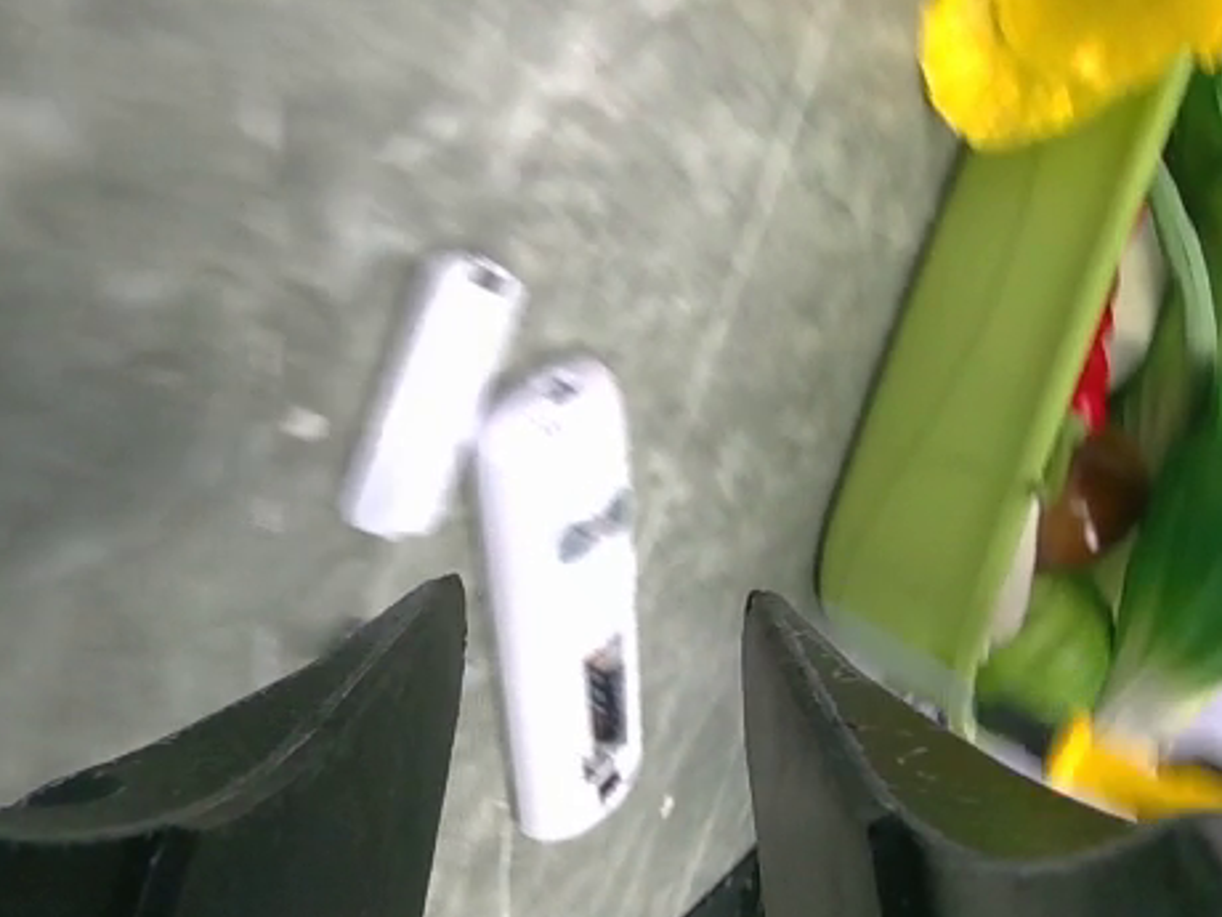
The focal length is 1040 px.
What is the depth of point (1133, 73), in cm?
35.7
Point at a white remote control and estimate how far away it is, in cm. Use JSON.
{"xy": [556, 498], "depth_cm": 25.0}
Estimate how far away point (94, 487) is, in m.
0.169
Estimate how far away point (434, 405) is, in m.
0.221
